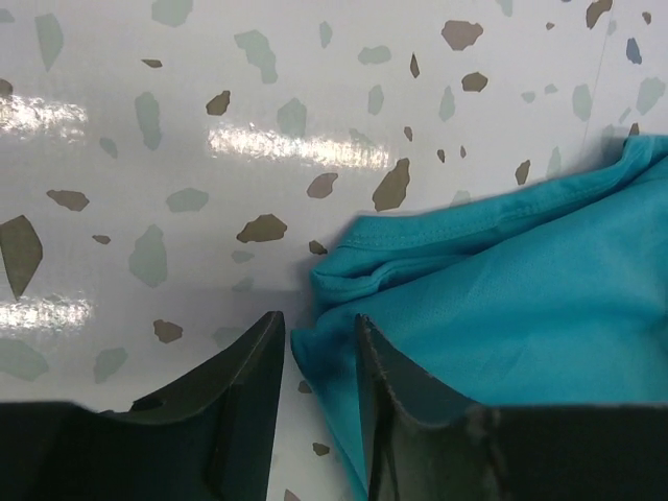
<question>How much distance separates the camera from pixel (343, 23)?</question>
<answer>Around 151 mm</answer>
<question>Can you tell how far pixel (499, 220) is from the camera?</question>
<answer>Around 191 mm</answer>
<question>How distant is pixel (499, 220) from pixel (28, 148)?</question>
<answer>Around 184 mm</answer>
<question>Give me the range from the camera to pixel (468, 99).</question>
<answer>Around 179 mm</answer>
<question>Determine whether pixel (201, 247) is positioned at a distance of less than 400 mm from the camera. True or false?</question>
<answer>True</answer>
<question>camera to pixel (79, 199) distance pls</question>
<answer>Around 131 mm</answer>
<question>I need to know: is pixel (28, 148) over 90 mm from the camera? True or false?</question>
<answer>True</answer>
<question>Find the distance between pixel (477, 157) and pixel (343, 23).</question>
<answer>Around 83 mm</answer>
